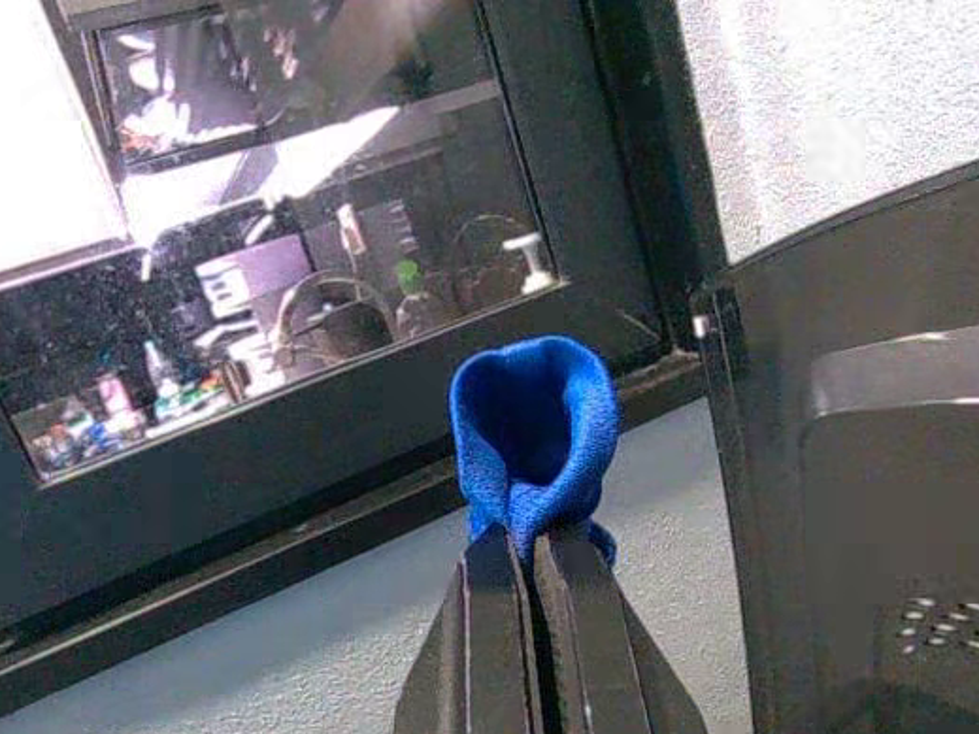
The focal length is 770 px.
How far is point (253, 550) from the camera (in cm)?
50.0
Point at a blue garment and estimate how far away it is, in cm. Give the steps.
Location: (536, 440)
Endpoints: (455, 458), (617, 438)
Apparent size = √((617 - 455)² + (458 - 438)²) = 163 px
Actual size ≈ 2.4 cm
Distance from the camera = focal length × actual size / apparent size = 770 × 2.4 / 163 = 11.3 cm
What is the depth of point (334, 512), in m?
0.52
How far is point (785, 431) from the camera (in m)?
0.35
